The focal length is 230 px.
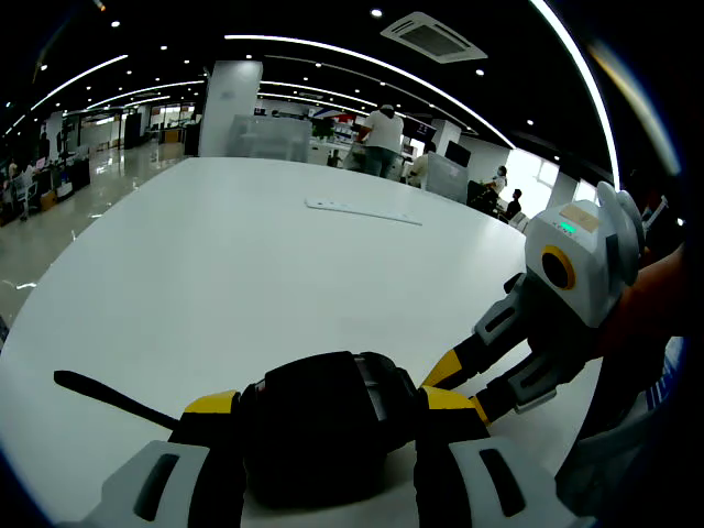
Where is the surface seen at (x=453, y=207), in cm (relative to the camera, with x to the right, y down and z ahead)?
(50.0, -32.1, 92.6)

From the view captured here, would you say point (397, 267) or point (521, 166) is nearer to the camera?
point (397, 267)

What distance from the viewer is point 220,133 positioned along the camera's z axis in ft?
12.409

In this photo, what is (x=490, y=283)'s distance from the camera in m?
0.384

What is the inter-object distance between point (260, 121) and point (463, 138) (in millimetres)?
7459

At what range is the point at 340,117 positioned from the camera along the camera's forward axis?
5196 millimetres

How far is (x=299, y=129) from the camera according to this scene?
3.818 ft

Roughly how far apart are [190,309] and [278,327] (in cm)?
8.6

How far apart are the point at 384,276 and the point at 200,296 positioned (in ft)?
0.726

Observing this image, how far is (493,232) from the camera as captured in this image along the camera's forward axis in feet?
2.621

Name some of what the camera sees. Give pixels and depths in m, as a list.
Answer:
- black tape measure case (319, 424): 0.066 m
- white power strip (361, 210): 0.507 m

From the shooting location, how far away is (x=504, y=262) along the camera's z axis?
523 mm

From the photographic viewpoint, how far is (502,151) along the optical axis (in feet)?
15.742

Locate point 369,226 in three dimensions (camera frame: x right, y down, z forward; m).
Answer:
(0.052, -0.102, 0.438)

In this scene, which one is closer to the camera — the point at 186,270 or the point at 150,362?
the point at 150,362

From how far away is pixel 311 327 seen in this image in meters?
0.206

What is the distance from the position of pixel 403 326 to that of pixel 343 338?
69 millimetres

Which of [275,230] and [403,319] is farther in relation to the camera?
[275,230]
